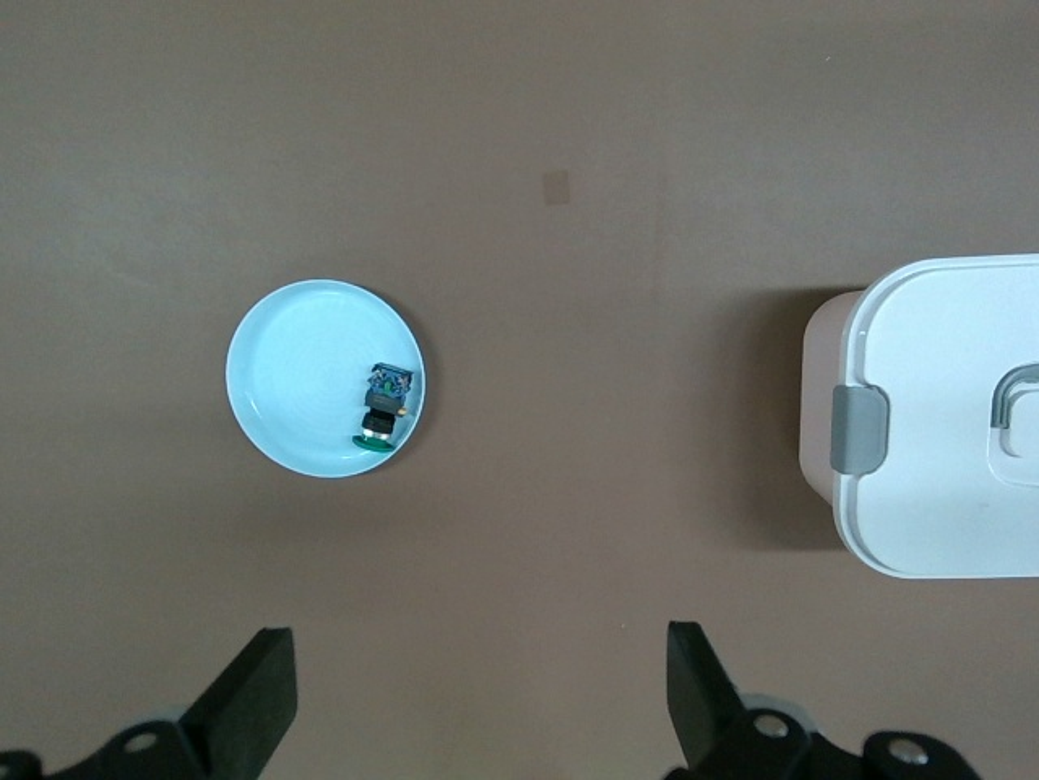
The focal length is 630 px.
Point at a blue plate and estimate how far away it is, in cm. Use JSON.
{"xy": [309, 345], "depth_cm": 59.1}
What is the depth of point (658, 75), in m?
0.556
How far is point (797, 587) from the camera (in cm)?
62.6
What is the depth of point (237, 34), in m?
0.554
